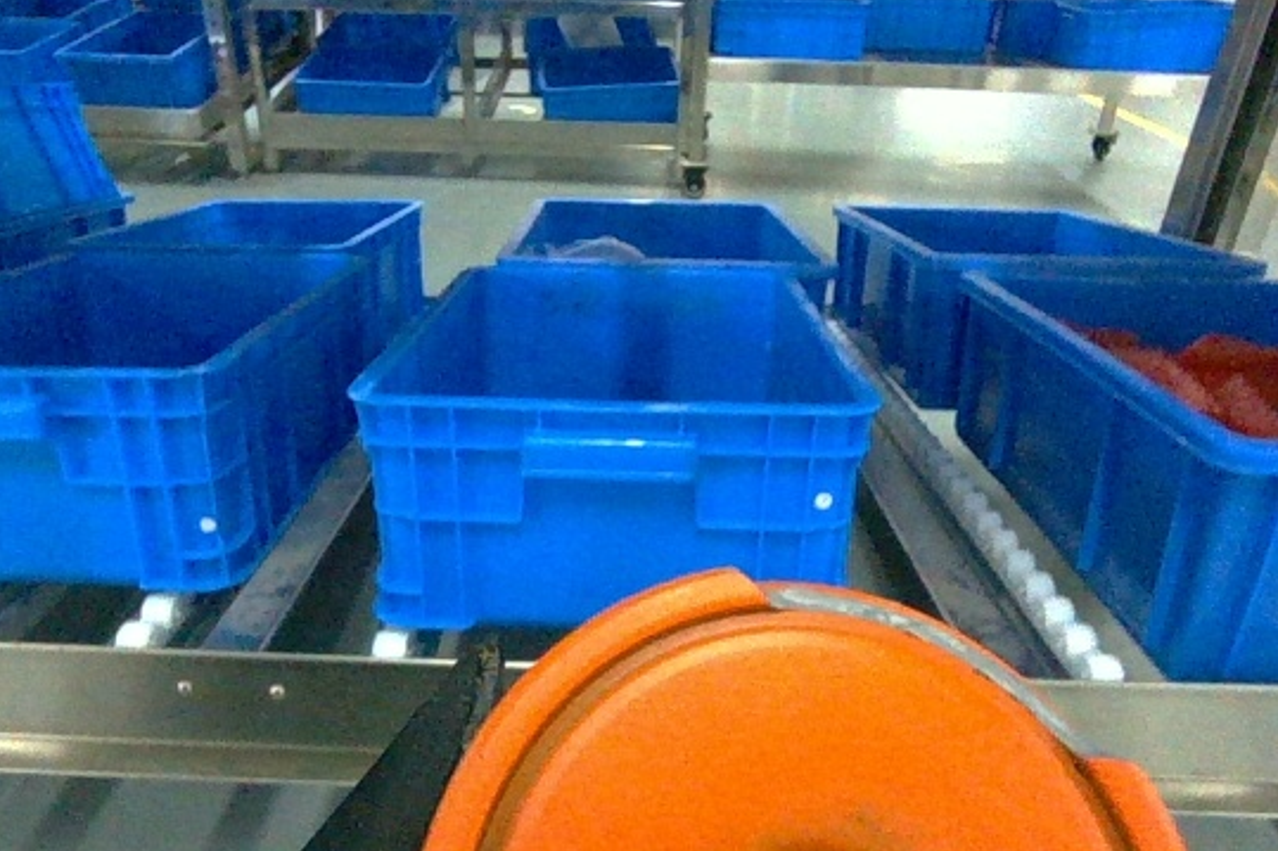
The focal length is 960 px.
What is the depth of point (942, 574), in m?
0.712
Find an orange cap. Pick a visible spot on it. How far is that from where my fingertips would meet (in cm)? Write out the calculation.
Where the fingertips would meet: pixel (683, 673), depth ~ 10.1 cm
Orange cap: pixel (809, 816), depth ~ 6.6 cm
Forward = object depth - fingertip depth = 6.6 - 10.1 = -3.5 cm
Right of the fingertips ~ 0.6 cm
Down from the fingertips ~ 0.2 cm
Straight-line distance = sqrt(forward**2 + right**2 + down**2) = sqrt((-3.5)**2 + 0.6**2 + 0.2**2) = 3.6 cm
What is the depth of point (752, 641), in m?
0.067
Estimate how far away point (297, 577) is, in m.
0.670
